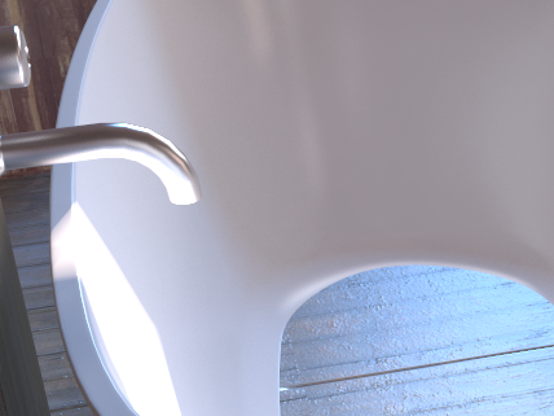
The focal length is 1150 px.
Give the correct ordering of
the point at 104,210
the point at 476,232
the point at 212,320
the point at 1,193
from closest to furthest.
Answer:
the point at 104,210 → the point at 212,320 → the point at 476,232 → the point at 1,193

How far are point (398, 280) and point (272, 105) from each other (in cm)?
45

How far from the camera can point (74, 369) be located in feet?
3.41

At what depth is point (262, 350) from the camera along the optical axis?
216 centimetres

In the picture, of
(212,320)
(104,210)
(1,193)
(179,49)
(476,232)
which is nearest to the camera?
(104,210)

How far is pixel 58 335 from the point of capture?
2293 mm

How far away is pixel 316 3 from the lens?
2.48m

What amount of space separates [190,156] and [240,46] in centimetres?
30

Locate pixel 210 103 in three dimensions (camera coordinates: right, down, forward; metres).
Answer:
(-0.13, -0.21, 2.32)

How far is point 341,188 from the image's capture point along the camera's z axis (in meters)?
2.49

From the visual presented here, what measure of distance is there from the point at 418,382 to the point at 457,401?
0.29ft

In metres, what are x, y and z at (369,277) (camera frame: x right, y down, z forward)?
(0.19, 0.15, 2.39)

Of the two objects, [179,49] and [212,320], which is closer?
[212,320]

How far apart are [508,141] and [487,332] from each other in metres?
0.45

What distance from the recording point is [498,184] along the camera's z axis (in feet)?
7.97

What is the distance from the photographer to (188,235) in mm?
2081

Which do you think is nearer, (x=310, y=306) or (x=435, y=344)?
(x=435, y=344)

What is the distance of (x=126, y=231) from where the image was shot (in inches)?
64.2

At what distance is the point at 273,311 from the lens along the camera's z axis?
7.49 feet

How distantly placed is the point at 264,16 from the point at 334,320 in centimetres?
66

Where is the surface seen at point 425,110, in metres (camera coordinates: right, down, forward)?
(0.32, -0.21, 2.49)

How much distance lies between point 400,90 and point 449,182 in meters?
0.23

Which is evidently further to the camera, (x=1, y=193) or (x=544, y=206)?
(x=1, y=193)
